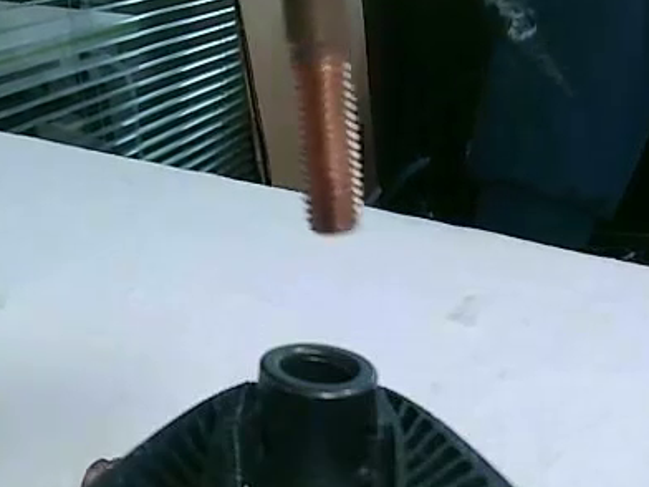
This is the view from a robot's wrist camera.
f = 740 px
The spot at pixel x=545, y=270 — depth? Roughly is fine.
Around 0.41 metres.

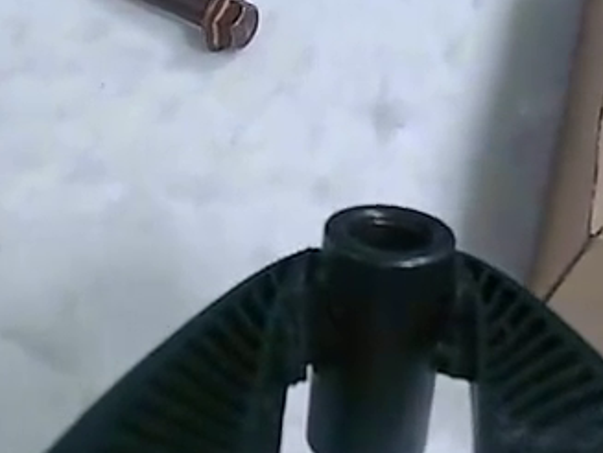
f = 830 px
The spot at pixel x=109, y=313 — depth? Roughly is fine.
Around 0.21 metres.

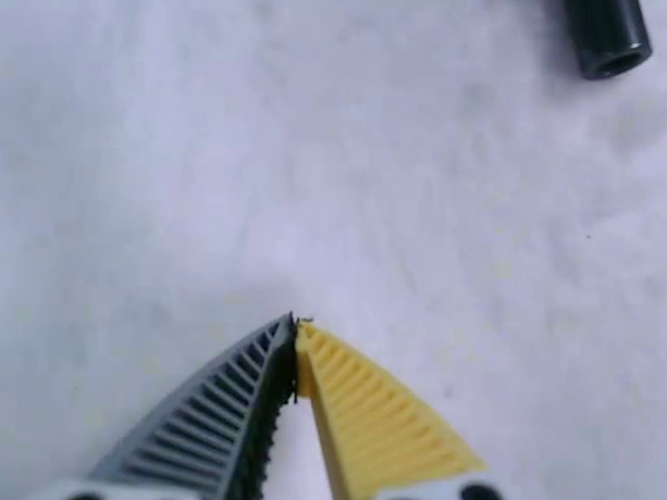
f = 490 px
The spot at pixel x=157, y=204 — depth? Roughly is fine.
Around 0.14 metres.

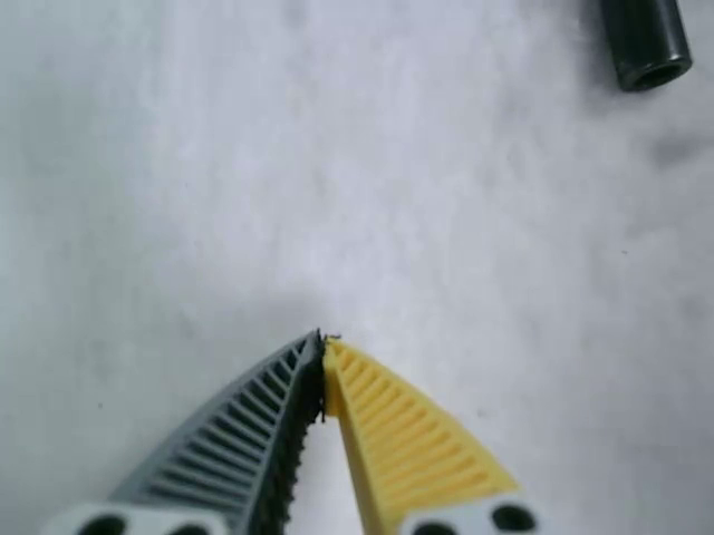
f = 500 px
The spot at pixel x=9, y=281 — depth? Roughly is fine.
Around 0.14 metres.

